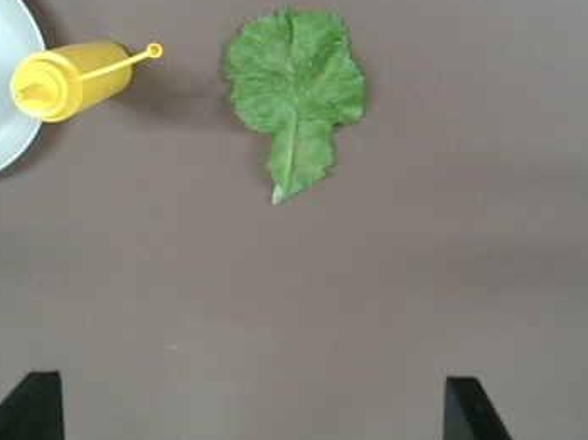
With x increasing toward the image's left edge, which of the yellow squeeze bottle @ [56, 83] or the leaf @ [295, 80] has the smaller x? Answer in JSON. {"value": "the leaf"}
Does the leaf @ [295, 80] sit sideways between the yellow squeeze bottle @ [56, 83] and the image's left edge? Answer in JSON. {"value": "no"}
